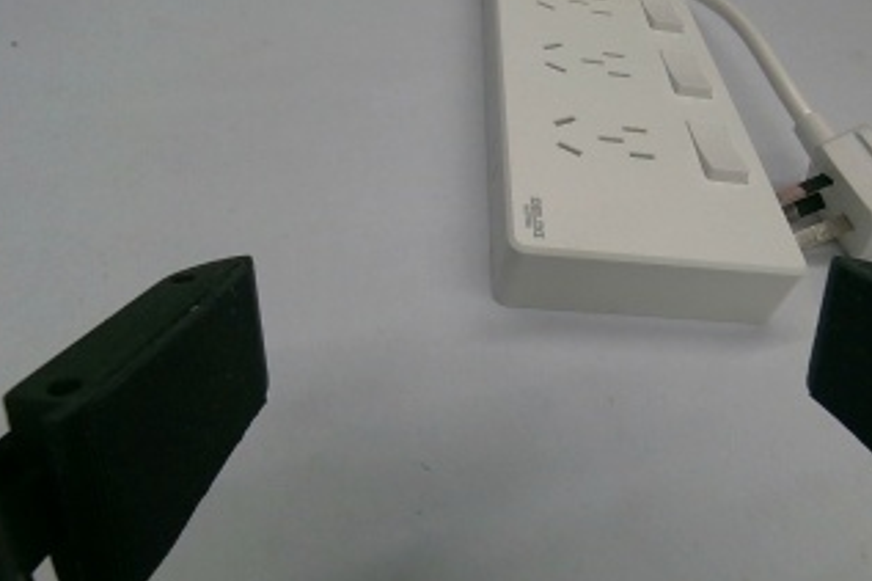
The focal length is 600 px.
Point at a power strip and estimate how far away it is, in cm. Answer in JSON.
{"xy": [642, 229], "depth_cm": 16.5}
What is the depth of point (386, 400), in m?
0.150
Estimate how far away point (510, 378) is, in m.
0.159
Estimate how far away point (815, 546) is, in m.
0.143
